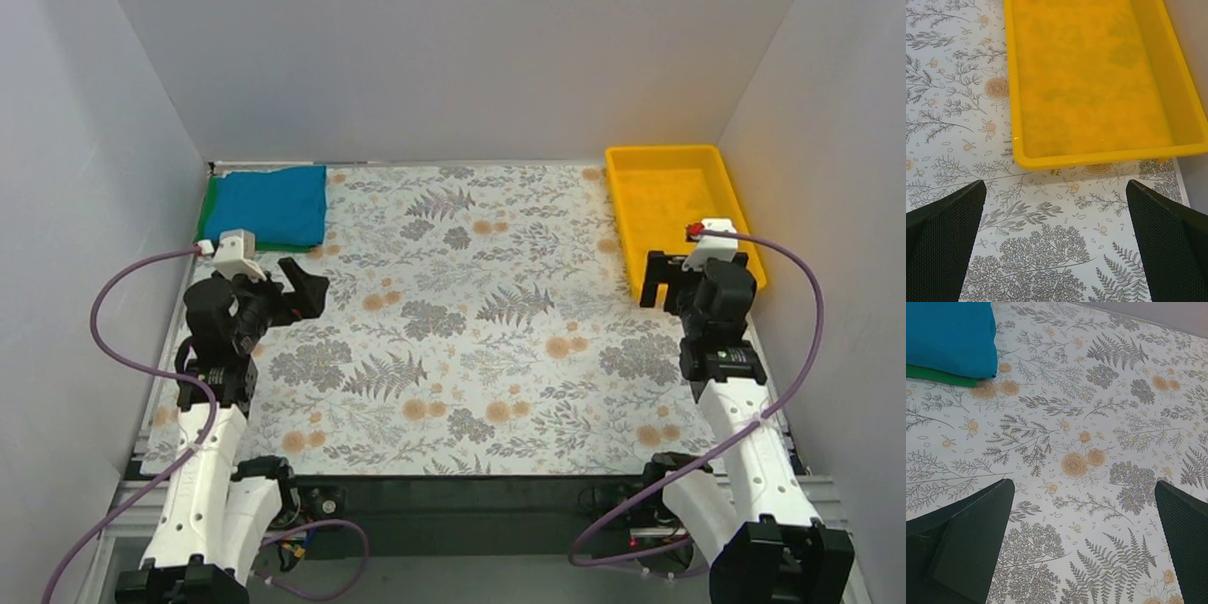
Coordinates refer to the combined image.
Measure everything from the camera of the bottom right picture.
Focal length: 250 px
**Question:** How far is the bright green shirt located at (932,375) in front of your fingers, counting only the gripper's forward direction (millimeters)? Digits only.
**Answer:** 217

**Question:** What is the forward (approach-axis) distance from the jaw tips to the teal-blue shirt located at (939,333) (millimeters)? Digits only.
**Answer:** 243

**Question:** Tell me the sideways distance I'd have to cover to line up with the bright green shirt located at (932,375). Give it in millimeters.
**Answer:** 210 to the left

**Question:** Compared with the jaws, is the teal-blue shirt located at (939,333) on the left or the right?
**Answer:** left

